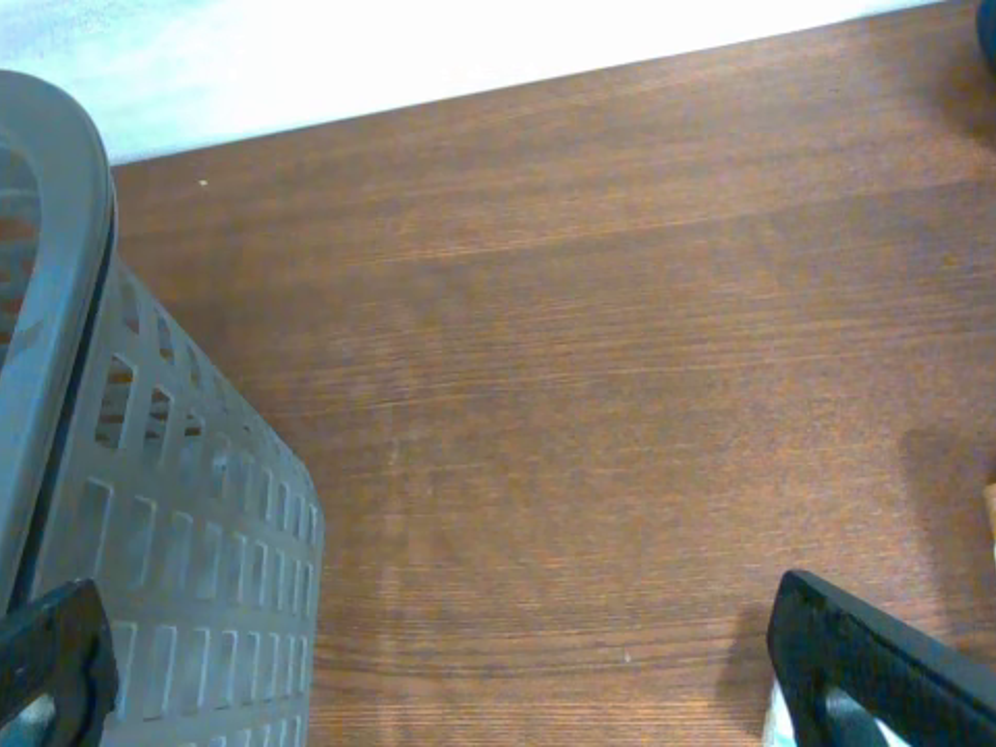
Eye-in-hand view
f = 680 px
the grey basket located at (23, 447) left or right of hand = left
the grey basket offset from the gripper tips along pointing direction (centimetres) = 4.9
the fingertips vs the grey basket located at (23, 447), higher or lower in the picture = lower
